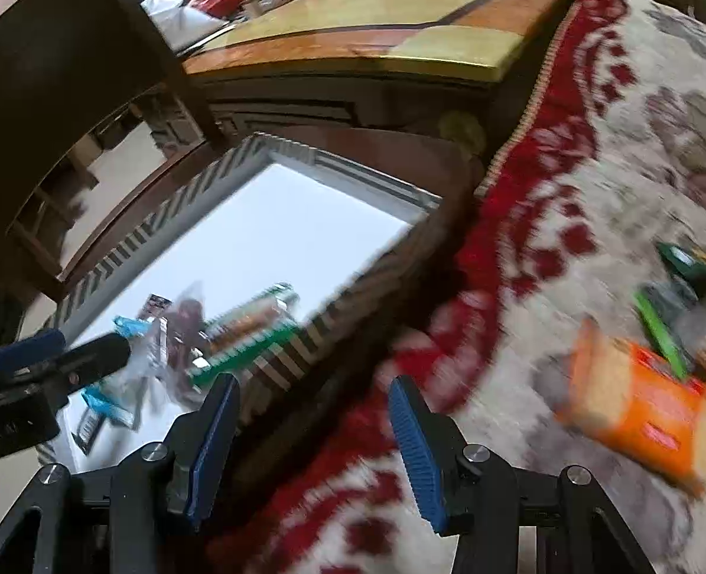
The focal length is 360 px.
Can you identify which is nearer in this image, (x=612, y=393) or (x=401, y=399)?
(x=401, y=399)

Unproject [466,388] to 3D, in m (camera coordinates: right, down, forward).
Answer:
(0.060, 0.052, 0.180)

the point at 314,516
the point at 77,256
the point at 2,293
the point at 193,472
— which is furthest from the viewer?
the point at 2,293

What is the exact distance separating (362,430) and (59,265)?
1647mm

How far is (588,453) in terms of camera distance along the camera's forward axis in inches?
5.36

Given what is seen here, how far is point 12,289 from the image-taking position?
105.4 centimetres

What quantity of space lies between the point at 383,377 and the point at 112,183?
1924mm

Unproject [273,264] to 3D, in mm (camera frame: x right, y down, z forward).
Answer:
(-59, -17, 268)

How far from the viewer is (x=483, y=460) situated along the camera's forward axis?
0.071m

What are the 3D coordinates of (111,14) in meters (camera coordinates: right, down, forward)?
(-0.286, -0.349, 0.282)

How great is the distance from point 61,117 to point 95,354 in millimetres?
382

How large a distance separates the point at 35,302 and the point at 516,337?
1.704 metres

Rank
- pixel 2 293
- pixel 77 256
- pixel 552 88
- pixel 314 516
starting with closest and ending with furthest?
pixel 314 516 → pixel 552 88 → pixel 77 256 → pixel 2 293

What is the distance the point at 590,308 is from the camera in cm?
19.2

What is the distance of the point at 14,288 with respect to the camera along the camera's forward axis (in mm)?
1061

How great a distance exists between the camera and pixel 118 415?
0.208 meters

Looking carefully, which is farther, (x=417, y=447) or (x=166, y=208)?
(x=166, y=208)

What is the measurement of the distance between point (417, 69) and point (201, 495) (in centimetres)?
51.2

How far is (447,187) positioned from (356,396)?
0.170 metres

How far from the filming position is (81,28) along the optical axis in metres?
0.264

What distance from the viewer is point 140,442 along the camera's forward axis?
0.665 feet

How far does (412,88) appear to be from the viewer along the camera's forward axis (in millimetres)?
484

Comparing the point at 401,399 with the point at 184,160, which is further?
the point at 184,160
